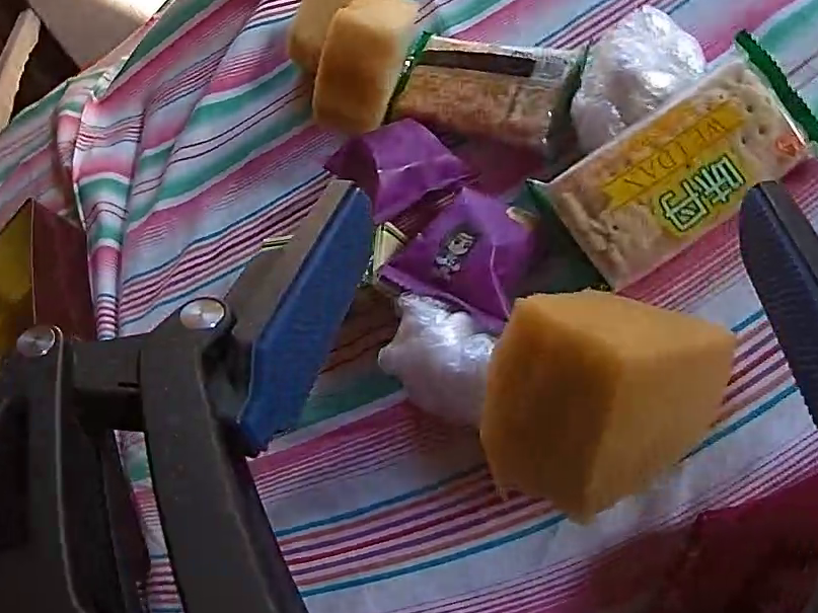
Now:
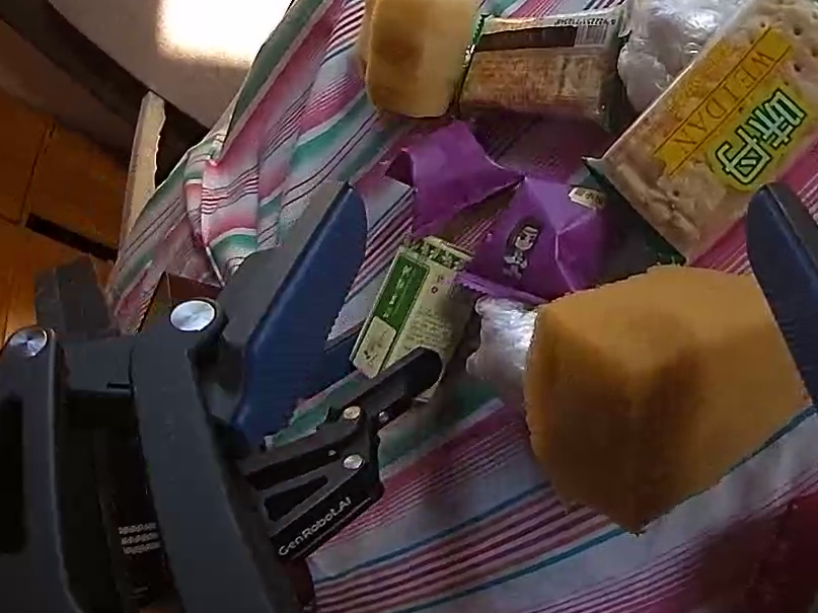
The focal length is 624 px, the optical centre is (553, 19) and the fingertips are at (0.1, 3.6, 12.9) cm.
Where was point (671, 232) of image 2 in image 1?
[603, 262]
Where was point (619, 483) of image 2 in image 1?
[576, 478]
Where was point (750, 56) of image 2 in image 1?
[705, 121]
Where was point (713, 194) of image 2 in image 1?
[649, 234]
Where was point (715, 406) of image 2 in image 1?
[661, 415]
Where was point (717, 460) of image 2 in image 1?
[649, 468]
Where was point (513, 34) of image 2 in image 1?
[465, 55]
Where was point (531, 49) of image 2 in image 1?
[482, 72]
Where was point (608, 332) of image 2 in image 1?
[592, 331]
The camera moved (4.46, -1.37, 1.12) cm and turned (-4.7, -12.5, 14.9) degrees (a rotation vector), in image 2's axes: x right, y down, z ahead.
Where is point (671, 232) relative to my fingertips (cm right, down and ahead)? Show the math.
Match in image 1: (603, 262)
Lens distortion: small
With the camera's turn undone = (603, 262) rotated by (4.7, 12.5, -14.9) degrees = (797, 177)
Shift in x = 797 − 671 = 126 px
Pixels from centre = 797 − 553 = 244 px
Depth = (focal length × move right − pixels from centre × move ahead) ÷ shift = (624 × 4.46 − 244 × 1.12) ÷ 126 = (2783.04 − 273.28) ÷ 126 = 2509.76 ÷ 126 = 19.9 cm
Right of the camera ≈ 4.0 cm
Down from the camera ≈ 7.2 cm
Offset = (right, down, depth) − fingertips = (4.0, 7.2, 19.9) − (0.1, 3.6, 12.9) = (3.9, 3.6, 7.0) cm
Would closing now pinch that exact spot? no
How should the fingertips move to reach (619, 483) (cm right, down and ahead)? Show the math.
Match in image 1: (576, 478)
Lens distortion: too large to triangulate
Estimated depth ≈ 11.1 cm
Right of the camera ≈ 1.5 cm
Down from the camera ≈ 10.4 cm
Offset = (right, down, depth) − fingertips = (1.5, 10.4, 11.1) − (0.1, 3.6, 12.9) = (1.4, 6.8, -1.8) cm
Would closing now pinch that exact spot? no
